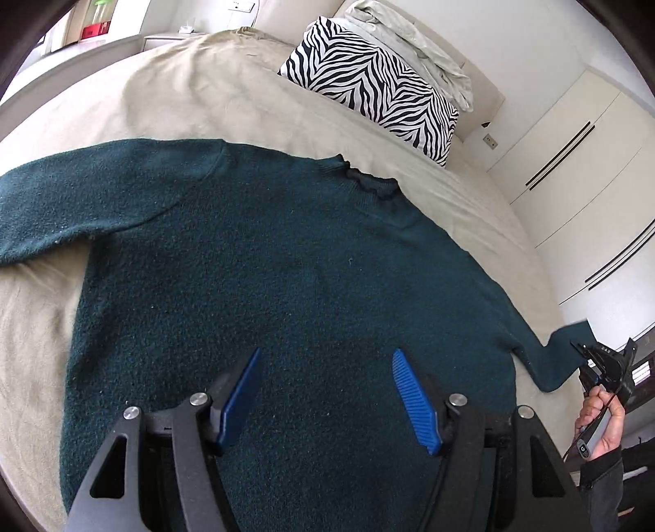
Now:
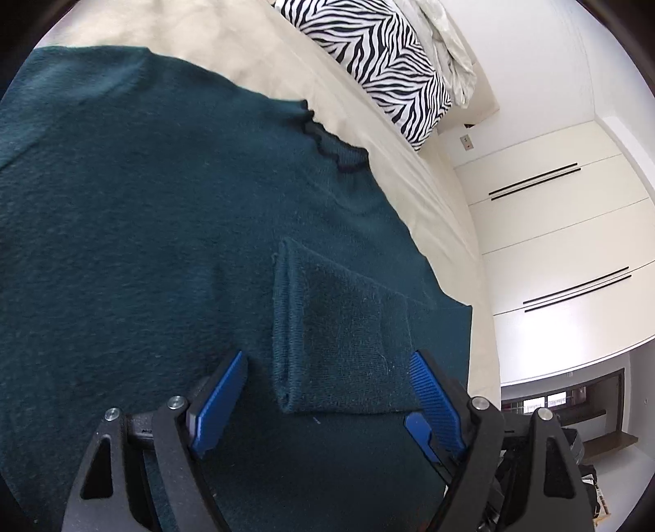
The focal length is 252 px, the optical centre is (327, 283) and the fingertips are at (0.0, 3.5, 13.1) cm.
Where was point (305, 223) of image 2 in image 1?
[365, 238]
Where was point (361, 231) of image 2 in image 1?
[407, 240]
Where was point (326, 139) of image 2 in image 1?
[363, 179]
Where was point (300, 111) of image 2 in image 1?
[339, 164]
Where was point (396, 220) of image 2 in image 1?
[435, 227]
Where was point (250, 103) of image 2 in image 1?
[305, 166]
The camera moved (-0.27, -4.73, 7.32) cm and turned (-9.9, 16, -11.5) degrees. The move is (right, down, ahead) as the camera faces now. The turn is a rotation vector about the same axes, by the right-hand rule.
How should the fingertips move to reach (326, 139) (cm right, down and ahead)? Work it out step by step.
Match in image 1: (363, 179)
Lens distortion: too large to triangulate
Depth ≈ 21.2 cm
Right of the camera ≈ -0.1 cm
Down from the camera ≈ -13.7 cm
Offset = (right, down, depth) − fingertips = (-0.1, -13.7, 21.2) − (0.0, 3.5, 13.1) = (-0.1, -17.2, 8.1) cm
Would closing now pinch that exact spot? no
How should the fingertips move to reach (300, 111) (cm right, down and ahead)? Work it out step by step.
Match in image 1: (339, 164)
Lens distortion: too large to triangulate
Depth ≈ 19.0 cm
Right of the camera ≈ -2.5 cm
Down from the camera ≈ -15.6 cm
Offset = (right, down, depth) − fingertips = (-2.5, -15.6, 19.0) − (0.0, 3.5, 13.1) = (-2.5, -19.1, 5.9) cm
Would closing now pinch that exact spot? no
